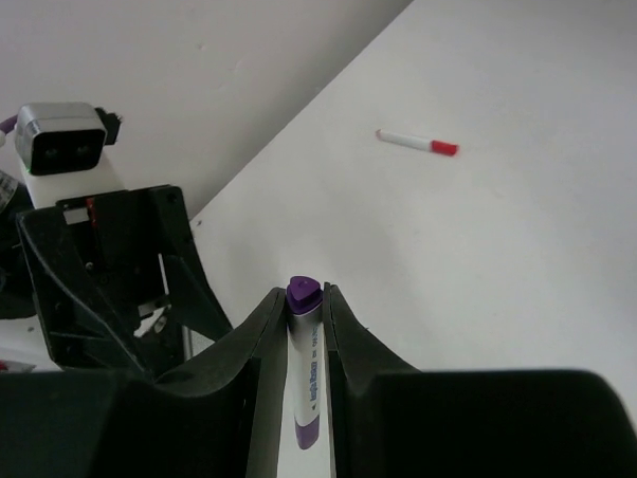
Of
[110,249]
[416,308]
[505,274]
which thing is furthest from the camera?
[416,308]

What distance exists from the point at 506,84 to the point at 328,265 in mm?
274

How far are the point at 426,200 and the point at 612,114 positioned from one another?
6.81 inches

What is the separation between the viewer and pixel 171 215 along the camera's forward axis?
0.295 metres

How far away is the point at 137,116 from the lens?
68.0 centimetres

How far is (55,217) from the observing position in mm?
243

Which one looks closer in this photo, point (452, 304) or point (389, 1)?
point (452, 304)

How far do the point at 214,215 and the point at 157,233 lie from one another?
1.412ft

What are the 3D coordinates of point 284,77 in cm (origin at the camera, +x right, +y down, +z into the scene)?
(-5.9, -27.7, 71.7)

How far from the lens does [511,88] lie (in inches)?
16.97

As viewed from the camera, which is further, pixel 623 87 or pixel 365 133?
pixel 365 133

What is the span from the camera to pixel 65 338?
0.835 ft

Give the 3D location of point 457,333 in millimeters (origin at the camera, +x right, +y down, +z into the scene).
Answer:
(115, 78, 344)

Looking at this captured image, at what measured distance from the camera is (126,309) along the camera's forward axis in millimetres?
290

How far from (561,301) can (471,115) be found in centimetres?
23.1

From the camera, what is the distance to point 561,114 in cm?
37.7

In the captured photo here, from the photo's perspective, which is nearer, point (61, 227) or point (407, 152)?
point (61, 227)

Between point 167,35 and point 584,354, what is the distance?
0.657 metres

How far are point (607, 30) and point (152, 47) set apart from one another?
0.581 meters

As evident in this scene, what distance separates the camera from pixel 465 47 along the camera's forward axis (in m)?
0.509

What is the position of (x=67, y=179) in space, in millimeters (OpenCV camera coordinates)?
(-164, -39, 272)

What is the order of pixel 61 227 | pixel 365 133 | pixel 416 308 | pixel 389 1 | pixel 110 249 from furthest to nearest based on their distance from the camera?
pixel 389 1
pixel 365 133
pixel 416 308
pixel 110 249
pixel 61 227

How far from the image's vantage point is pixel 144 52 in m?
0.628
